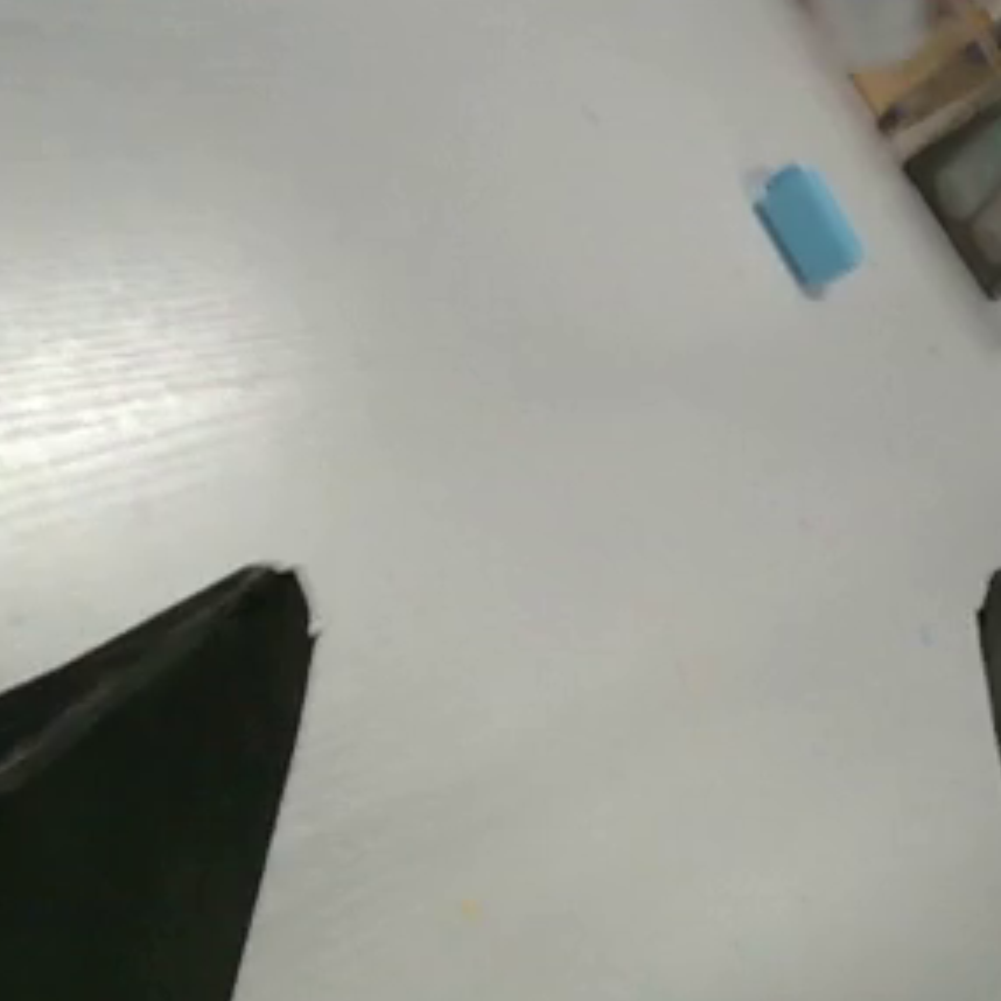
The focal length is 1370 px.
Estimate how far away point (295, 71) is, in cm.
37.7
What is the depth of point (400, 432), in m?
0.36
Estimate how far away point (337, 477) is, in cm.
34.5
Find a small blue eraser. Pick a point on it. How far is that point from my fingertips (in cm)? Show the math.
Where the fingertips would meet: pixel (642, 592), depth ≈ 14.9 cm
Small blue eraser: pixel (799, 211), depth ≈ 49.6 cm
Ahead = object depth - fingertip depth = 49.6 - 14.9 = 34.7 cm
Right of the fingertips ≈ 4.3 cm
Down from the fingertips ≈ -10.0 cm
Distance = √(ahead² + right² + down²) = √(34.7² + 4.3² + (-10.0)²) = 36.4 cm
